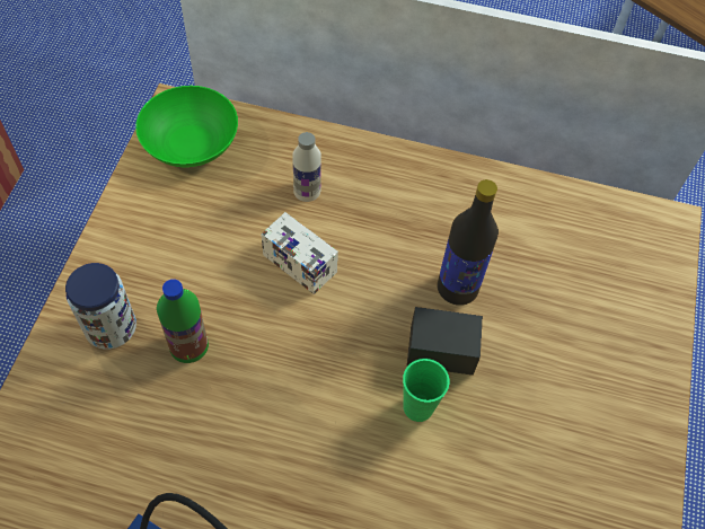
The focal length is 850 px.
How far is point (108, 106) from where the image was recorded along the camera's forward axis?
2774 mm

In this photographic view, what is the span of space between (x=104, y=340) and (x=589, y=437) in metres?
0.814

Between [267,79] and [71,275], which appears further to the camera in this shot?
[267,79]

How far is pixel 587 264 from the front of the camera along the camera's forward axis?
157.0 centimetres

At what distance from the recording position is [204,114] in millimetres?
1701

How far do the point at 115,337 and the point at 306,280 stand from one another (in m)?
0.337

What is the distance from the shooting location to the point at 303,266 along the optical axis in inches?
57.50

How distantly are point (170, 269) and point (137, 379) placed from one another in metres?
0.218

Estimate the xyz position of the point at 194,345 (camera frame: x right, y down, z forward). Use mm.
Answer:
(-259, 133, 1392)

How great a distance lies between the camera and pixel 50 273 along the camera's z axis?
2.444 m

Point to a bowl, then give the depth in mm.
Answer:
(186, 125), 1697 mm

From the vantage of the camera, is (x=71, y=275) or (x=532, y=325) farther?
(x=532, y=325)

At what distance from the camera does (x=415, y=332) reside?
4.611ft

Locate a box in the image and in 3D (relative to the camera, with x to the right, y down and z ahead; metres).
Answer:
(299, 253), at (-0.092, -0.020, 1.473)

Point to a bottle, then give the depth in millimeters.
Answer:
(307, 168), 1529 millimeters

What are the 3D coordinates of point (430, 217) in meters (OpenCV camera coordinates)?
(0.147, -0.090, 1.611)

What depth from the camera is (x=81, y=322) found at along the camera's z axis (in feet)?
4.475

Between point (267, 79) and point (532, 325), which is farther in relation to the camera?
point (267, 79)

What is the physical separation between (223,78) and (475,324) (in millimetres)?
911

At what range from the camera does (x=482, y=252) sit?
136.5 cm
